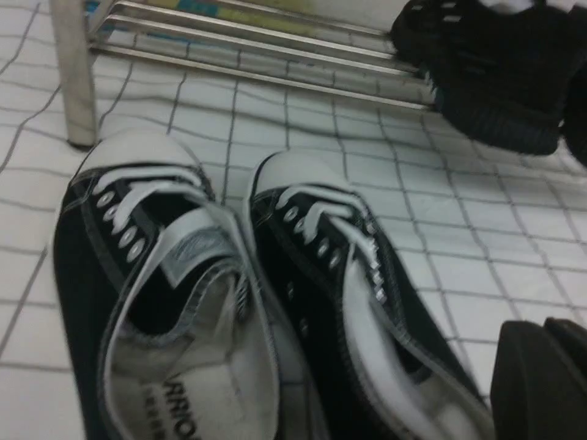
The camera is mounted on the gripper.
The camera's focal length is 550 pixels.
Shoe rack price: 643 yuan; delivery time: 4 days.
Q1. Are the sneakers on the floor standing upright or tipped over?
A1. Standing upright.

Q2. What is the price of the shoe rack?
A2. 643 yuan.

Q3. Can you tell me which is farther away, the spot seen at (482,244) or pixel (206,124)? Return JSON.
A3. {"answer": "pixel (206,124)"}

Q4. Report the depth value at pixel (74,146). Use centimeters. Return JSON.
A4. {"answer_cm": 40.4}

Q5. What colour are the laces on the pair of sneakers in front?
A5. The laces are white.

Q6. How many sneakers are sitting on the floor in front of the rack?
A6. Two sneakers.

